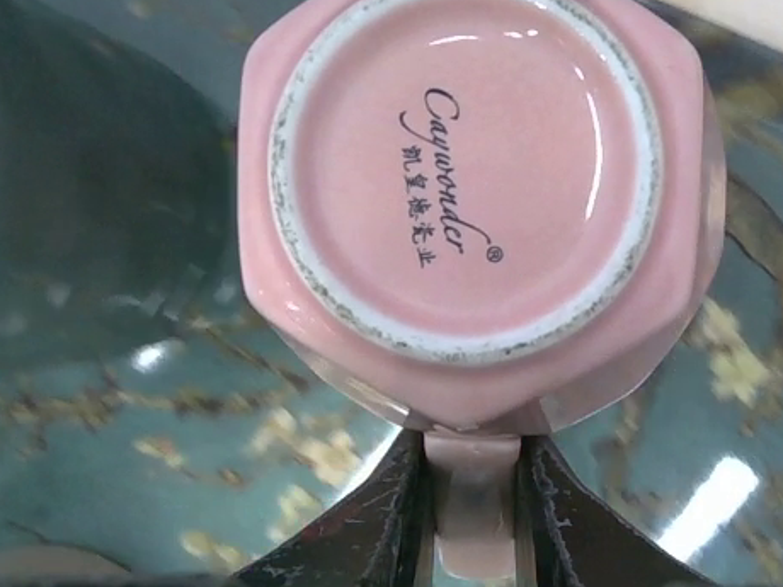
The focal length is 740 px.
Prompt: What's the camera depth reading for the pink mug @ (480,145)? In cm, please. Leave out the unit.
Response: 9.0

